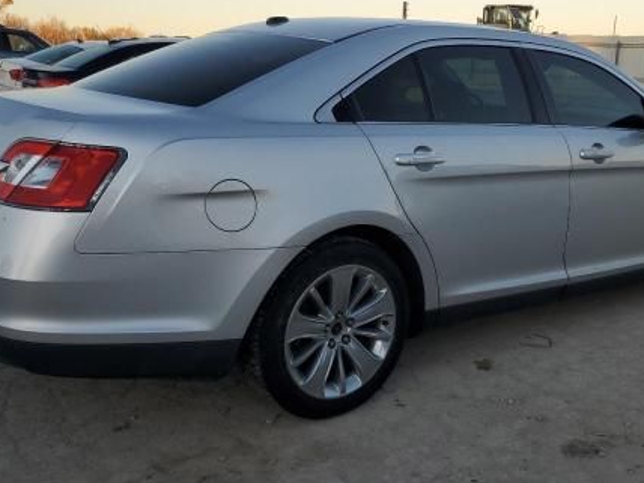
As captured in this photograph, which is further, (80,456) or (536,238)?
(536,238)

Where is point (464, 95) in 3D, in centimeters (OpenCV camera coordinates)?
(65, -67, 355)

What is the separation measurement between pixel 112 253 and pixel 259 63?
1.08 meters

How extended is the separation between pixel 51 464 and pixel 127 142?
118cm

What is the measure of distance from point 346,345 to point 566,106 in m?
1.78

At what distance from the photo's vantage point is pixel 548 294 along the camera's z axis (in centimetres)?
387

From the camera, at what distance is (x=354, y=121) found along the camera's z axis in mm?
3120

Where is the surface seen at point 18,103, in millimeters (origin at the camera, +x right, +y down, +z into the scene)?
(-1092, -500, 2867)

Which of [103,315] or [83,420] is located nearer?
[103,315]

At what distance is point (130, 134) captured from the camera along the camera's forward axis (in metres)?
2.58

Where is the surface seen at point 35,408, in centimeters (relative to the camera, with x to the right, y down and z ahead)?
(-115, 67, 322)

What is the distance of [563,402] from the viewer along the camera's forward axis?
3357 mm

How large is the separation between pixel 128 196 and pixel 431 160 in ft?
4.27

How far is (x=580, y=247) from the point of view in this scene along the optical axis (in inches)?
156

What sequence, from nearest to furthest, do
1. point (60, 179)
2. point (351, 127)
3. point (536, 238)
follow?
point (60, 179) < point (351, 127) < point (536, 238)

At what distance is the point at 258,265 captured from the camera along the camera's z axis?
276cm

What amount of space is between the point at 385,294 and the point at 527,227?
884 millimetres

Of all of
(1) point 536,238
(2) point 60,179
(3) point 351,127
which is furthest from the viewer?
(1) point 536,238

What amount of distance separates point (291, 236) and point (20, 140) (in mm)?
961

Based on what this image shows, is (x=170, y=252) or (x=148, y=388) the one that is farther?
(x=148, y=388)

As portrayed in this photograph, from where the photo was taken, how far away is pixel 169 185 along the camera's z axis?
2580mm

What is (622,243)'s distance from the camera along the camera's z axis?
4.19 meters

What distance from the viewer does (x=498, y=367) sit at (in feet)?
12.2
